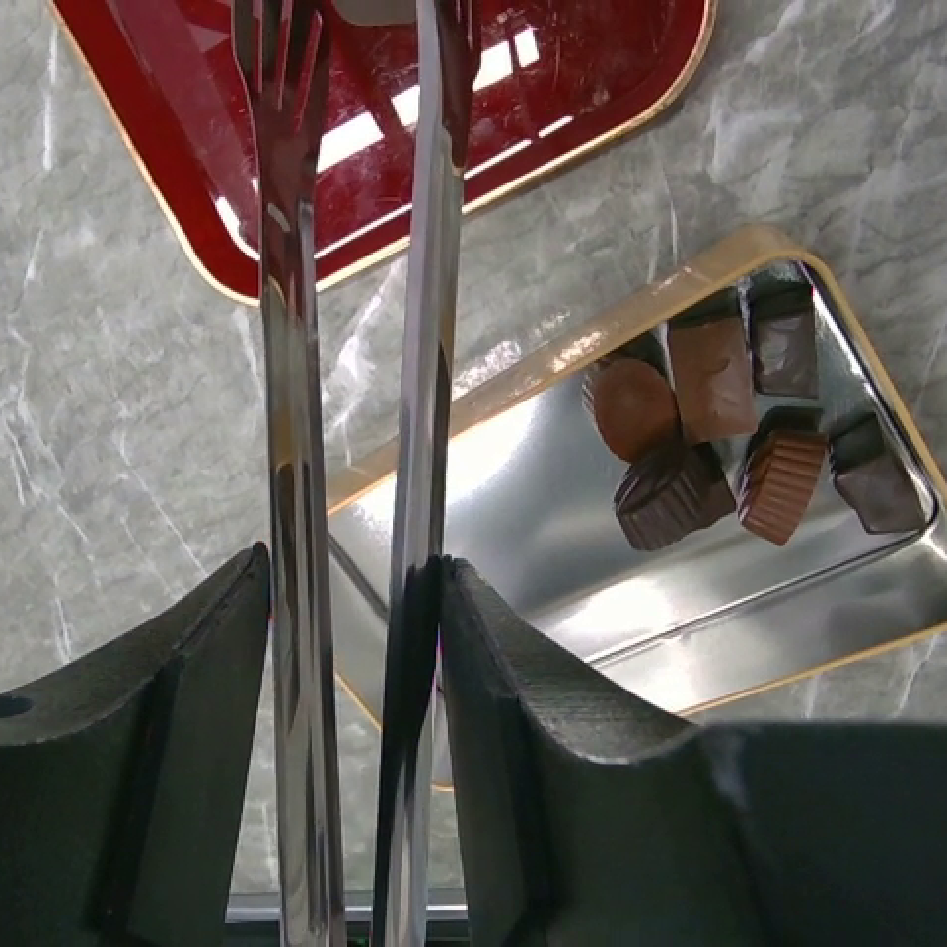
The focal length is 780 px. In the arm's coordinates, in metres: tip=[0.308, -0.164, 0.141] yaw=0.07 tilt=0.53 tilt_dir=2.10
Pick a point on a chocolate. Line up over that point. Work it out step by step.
Chocolate: at (869, 474)
Going straight down, the gripper lands at: (460, 399)
Error right in the image ≈ 0.119 m
Error up in the image ≈ -0.009 m
Image right, in the arm's axes = (cos(yaw), sin(yaw)) = (cos(0.07), sin(0.07)) = (0.998, 0.070)
Image up, in the arm's axes = (-sin(yaw), cos(yaw)) = (-0.070, 0.998)
Move = error right × image right + error up × image up = 0.119 × (0.998, 0.070) + (-0.009) × (-0.070, 0.998) = (0.119, -0.001) m
Goal = tip + move = (0.308, -0.164) + (0.119, -0.001) = (0.427, -0.165) m
Length of the move = √(0.119² + (-0.001)²) = 0.119 m
Lined up before the move (within 0.02 m)? 0.119 ≥ 0.02, so no
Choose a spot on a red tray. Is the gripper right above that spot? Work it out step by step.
Red tray: at (575, 73)
Going straight down, the gripper lands at: (460, 399)
Error right in the image ≈ 0.027 m
Error up in the image ≈ 0.094 m
Image right, in the arm's axes = (cos(yaw), sin(yaw)) = (cos(0.07), sin(0.07)) = (0.998, 0.070)
Image up, in the arm's axes = (-sin(yaw), cos(yaw)) = (-0.070, 0.998)
Move = error right × image right + error up × image up = 0.027 × (0.998, 0.070) + 0.094 × (-0.070, 0.998) = (0.020, 0.096) m
Goal = tip + move = (0.308, -0.164) + (0.020, 0.096) = (0.328, -0.068) m
Length of the move = √(0.020² + 0.096²) = 0.098 m
Lined up (within 0.02 m)? 0.098 ≥ 0.02, so no
